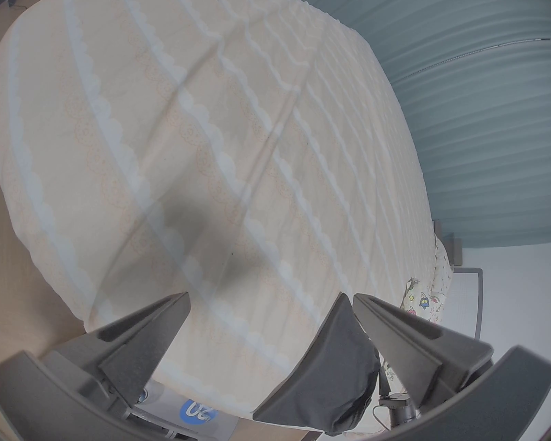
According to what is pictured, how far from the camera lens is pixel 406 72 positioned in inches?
33.24

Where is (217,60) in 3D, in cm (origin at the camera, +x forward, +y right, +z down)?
(14.5, -6.3, -17.4)

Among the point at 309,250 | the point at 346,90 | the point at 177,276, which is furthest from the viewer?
the point at 346,90

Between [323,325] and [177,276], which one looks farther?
[323,325]

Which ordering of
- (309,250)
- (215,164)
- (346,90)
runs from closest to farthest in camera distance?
(215,164)
(309,250)
(346,90)

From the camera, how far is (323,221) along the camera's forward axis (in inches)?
9.49

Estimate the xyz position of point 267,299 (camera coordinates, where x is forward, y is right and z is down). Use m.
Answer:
(0.179, -0.008, 0.083)

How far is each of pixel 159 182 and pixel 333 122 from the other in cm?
28.4

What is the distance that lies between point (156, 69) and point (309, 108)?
0.208 meters

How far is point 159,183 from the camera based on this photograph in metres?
0.118

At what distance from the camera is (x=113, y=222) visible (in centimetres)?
9.7

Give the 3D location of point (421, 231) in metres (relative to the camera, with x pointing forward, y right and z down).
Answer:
(0.756, 0.740, 0.066)

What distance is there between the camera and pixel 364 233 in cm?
31.7

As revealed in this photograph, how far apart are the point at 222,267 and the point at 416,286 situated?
0.684m

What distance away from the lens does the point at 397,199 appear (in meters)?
0.471

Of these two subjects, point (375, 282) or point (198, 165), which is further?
point (375, 282)

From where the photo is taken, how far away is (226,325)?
15.0 centimetres

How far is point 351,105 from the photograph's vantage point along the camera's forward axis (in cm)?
33.6

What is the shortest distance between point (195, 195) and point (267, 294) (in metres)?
0.121

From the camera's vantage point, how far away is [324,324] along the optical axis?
0.232 meters

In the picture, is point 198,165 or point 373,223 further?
point 373,223

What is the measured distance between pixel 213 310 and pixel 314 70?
15.66 inches

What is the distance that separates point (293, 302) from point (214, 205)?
143mm
